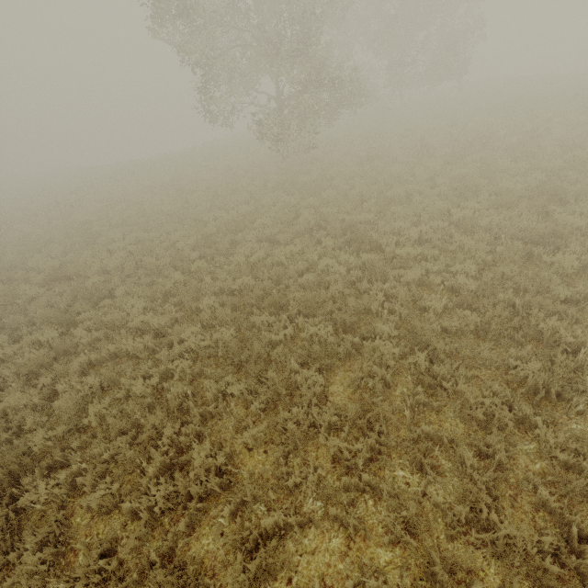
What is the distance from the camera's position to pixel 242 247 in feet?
32.7

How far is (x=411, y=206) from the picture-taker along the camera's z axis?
9.64 metres

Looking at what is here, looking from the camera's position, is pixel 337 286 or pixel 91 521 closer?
pixel 91 521

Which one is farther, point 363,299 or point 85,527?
point 363,299

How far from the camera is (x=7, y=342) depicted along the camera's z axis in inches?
318

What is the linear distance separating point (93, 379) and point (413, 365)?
6.22 meters

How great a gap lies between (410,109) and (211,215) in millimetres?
22242

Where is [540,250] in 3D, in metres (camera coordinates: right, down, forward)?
(5.64, -1.00, 6.72)

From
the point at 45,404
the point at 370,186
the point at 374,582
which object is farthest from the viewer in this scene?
the point at 370,186

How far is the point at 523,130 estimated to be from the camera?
1391 cm

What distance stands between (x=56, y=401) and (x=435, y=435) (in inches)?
271

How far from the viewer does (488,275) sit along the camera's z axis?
6082mm

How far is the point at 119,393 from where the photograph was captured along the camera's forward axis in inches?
226

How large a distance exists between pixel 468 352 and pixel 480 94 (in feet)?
95.5

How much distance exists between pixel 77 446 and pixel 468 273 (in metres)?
8.66

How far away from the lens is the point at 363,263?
7.89m

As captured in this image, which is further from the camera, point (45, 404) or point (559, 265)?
point (559, 265)

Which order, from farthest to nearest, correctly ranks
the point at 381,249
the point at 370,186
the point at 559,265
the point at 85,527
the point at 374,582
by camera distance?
the point at 370,186
the point at 381,249
the point at 559,265
the point at 85,527
the point at 374,582

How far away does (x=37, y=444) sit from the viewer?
15.8ft

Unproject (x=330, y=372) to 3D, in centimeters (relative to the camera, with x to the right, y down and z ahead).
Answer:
(68, 147, 552)

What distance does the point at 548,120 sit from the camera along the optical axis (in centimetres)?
1511

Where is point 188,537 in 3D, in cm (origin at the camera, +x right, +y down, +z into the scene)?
(-132, 307, 370)
